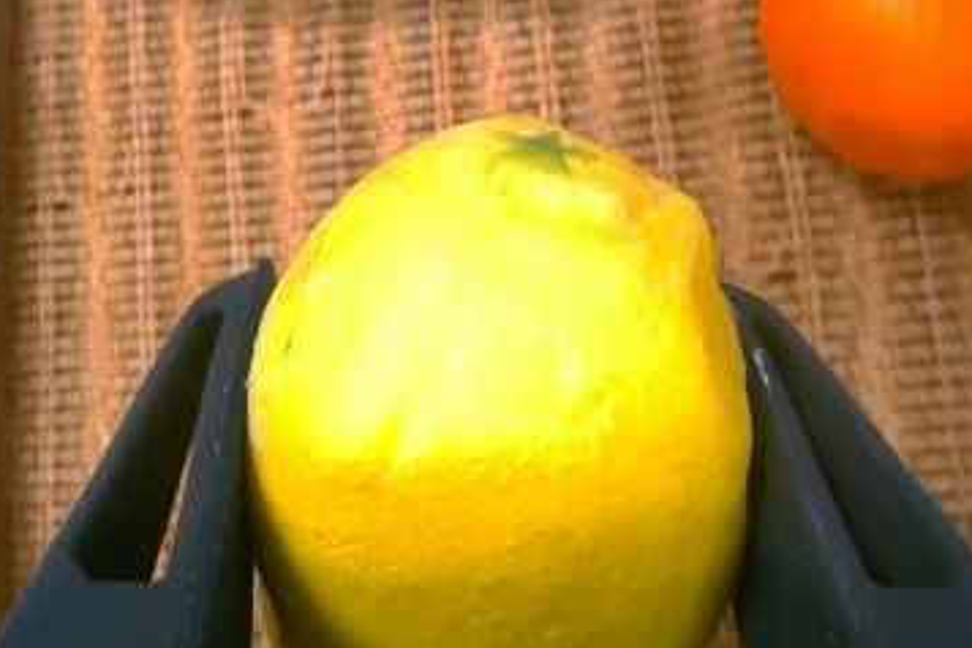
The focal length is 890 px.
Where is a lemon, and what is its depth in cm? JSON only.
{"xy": [502, 420], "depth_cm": 9.1}
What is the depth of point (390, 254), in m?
0.100
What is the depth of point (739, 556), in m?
0.107
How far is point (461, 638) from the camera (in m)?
0.098
